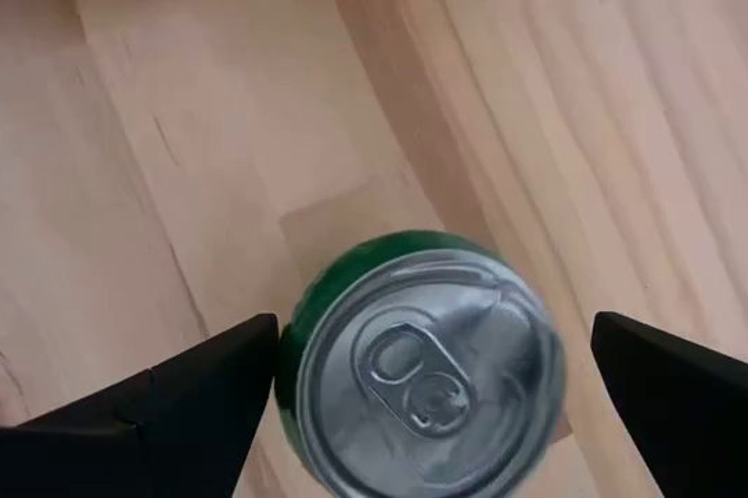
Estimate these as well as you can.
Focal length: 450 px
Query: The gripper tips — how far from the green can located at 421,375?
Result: 0.8 inches.
